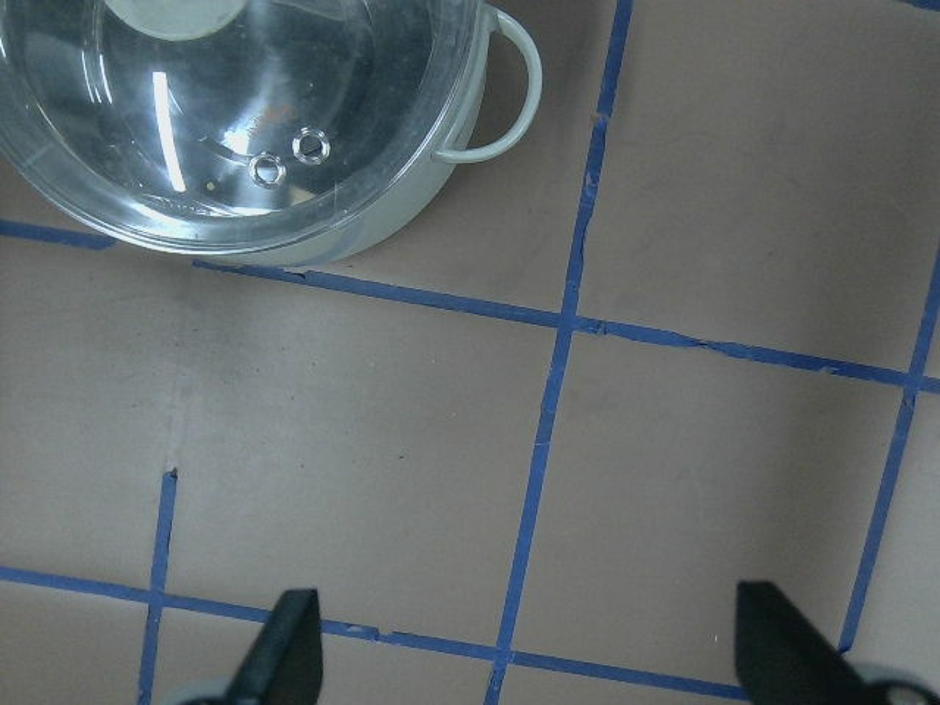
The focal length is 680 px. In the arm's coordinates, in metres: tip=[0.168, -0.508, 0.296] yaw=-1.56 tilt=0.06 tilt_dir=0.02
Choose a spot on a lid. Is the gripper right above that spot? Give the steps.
Lid: pixel (191, 125)
Spot straight below the gripper: (493, 414)
Gap right in the picture ≈ -0.159 m
Gap up in the picture ≈ 0.172 m
Picture right, in the arm's axes = (cos(yaw), sin(yaw)) = (cos(-1.56), sin(-1.56)) = (0.011, -1.000)
Picture up, in the arm's axes = (-sin(yaw), cos(yaw)) = (1.000, 0.011)
Move = gap right * picture right + gap up * picture up = -0.159 * (0.011, -1.000) + 0.172 * (1.000, 0.011) = (0.170, 0.161) m
New position = tip + move = (0.168, -0.508) + (0.170, 0.161) = (0.338, -0.347) m
Distance to move = sqrt(0.170^2 + 0.161^2) = 0.234 m
Lined up (within 0.02 m)? 0.234 >= 0.02, so no
